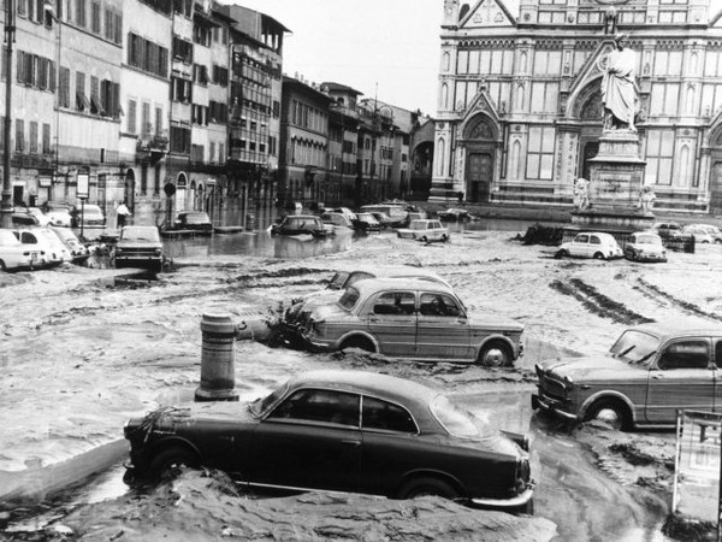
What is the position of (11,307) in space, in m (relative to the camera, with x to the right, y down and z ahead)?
(-7.41, 0.78, 20.25)

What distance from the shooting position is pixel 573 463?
11.0 m

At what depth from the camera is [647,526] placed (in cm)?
895

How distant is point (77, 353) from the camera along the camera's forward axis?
1570 cm

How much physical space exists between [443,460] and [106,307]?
13978 millimetres

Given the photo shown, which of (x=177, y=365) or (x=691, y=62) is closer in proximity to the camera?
(x=177, y=365)

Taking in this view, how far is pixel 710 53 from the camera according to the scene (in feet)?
259

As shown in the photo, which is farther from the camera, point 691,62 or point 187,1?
point 691,62

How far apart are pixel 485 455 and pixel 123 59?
51.2 m

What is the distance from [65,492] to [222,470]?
151 cm

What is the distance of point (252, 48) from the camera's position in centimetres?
7881

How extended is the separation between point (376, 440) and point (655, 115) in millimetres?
76764

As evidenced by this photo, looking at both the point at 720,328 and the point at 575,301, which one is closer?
the point at 720,328

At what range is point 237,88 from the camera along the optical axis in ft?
252

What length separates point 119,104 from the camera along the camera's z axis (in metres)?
54.5

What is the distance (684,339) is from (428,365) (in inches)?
171

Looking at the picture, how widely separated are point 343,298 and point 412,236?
116 feet

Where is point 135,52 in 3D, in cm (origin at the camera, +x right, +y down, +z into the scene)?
(-1349, -1306, 5716)

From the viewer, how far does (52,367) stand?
14.3 metres

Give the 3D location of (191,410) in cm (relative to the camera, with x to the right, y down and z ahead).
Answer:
(-161, 132, 909)

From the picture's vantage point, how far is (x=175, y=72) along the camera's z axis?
64.6 metres

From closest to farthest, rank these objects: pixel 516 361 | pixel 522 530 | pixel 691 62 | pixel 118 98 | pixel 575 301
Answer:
pixel 522 530, pixel 516 361, pixel 575 301, pixel 118 98, pixel 691 62

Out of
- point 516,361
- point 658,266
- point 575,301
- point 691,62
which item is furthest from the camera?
point 691,62
